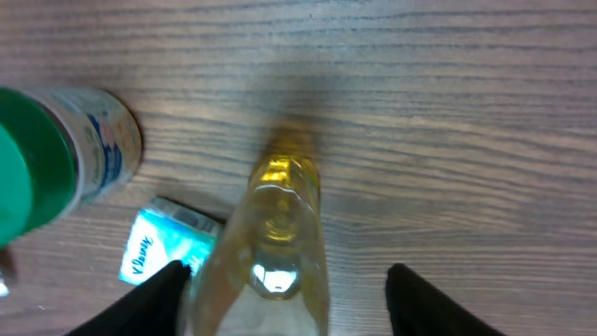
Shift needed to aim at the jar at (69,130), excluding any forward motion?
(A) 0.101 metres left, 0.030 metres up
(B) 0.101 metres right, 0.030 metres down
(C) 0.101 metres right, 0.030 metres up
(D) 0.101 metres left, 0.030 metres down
(A)
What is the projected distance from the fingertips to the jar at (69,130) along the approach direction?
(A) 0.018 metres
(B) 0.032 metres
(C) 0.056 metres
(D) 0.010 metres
(C)
